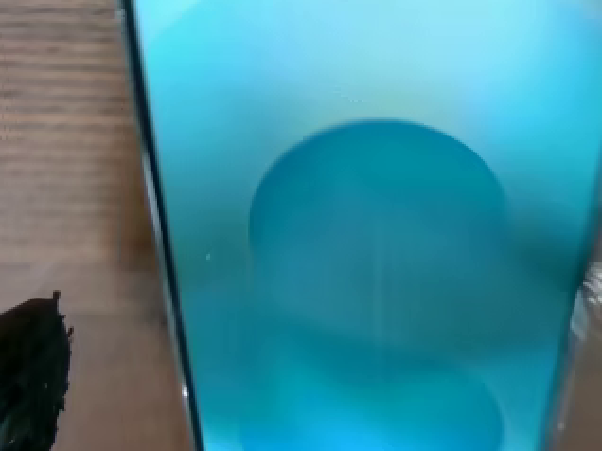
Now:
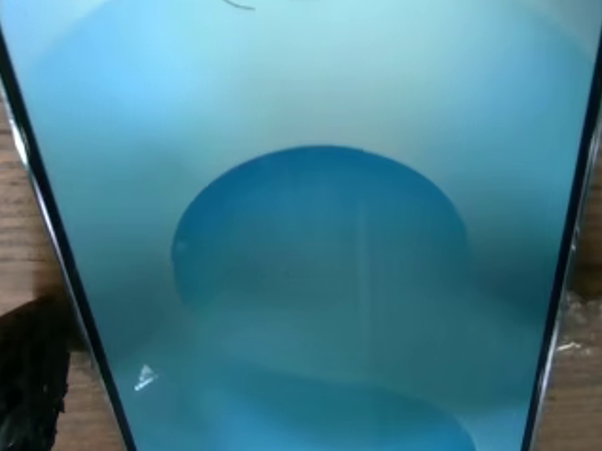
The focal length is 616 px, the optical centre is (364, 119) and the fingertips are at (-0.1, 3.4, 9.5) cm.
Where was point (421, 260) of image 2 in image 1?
[465, 228]
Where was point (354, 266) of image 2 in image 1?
[406, 231]
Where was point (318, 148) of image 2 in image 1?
[385, 122]
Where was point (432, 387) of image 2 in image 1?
[464, 350]
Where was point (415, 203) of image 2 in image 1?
[463, 175]
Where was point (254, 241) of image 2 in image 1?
[322, 204]
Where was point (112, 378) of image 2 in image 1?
[183, 326]
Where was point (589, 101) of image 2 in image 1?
out of view
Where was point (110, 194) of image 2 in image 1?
[207, 153]
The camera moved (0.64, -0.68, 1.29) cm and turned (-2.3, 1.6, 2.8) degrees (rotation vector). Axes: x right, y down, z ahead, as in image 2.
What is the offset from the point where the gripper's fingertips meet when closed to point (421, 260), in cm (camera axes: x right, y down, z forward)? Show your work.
Same point in image 1: (465, 228)
Lens distortion: small
Without the rotation = (465, 228) rotated by (2.3, -1.6, -2.8) degrees = (451, 198)
Disparity in y = 198 - 260 = -62 px
Pixels from centre = 198 - 119 = 79 px
Depth = (focal length * move down - pixels from centre * move ahead) / disparity = (616 * (-0.68) - 79 * 1.29) / (-62) = (-418.88 - 101.91) / (-62) = -520.79 / (-62) = 8.4 cm
Right of the camera = (x - centre x) * depth / focal length = (421 - 364) * 8.4 / 616 = 0.8 cm
Down from the camera = (y - centre y) * depth / focal length = (260 - 119) * 8.4 / 616 = 1.9 cm
Offset = (right, down, depth) - fingertips = (0.8, 1.9, 8.4) - (-0.1, 3.4, 9.5) = (0.9, -1.5, -1.1) cm
Between the fingers? maybe
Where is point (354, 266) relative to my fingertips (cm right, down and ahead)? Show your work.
Same point in image 1: (406, 231)
Lens distortion: small
Without the rotation = (406, 231) rotated by (2.3, -1.6, -2.8) degrees = (393, 204)
Disparity in y = 204 - 266 = -62 px
Pixels from centre = 204 - 119 = 85 px
Depth = (focal length * move down - pixels from centre * move ahead) / disparity = (616 * (-0.68) - 85 * 1.29) / (-62) = (-418.88 - 109.65) / (-62) = -528.53 / (-62) = 8.5 cm
Right of the camera = (x - centre x) * depth / focal length = (354 - 364) * 8.5 / 616 = -0.1 cm
Down from the camera = (y - centre y) * depth / focal length = (266 - 119) * 8.5 / 616 = 2.0 cm
Offset = (right, down, depth) - fingertips = (-0.1, 2.0, 8.5) - (-0.1, 3.4, 9.5) = (0.0, -1.4, -1.0) cm
Between the fingers? maybe
